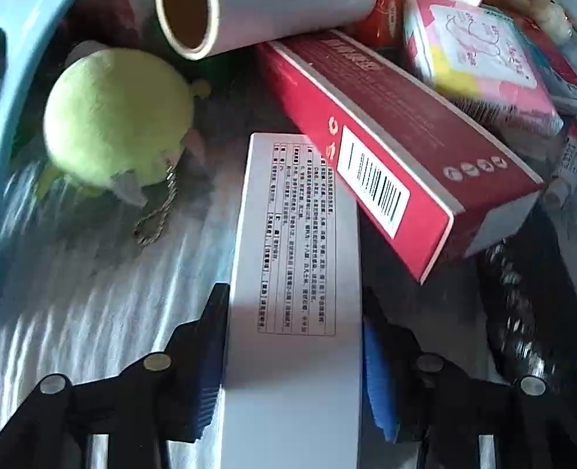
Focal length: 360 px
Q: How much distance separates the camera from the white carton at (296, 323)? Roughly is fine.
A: ~11cm
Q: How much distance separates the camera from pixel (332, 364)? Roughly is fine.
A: ~10cm
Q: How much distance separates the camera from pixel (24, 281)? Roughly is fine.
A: ~11cm
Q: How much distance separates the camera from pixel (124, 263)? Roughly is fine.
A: ~12cm
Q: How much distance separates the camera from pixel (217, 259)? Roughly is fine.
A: ~13cm
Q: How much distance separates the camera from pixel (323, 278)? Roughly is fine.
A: ~11cm
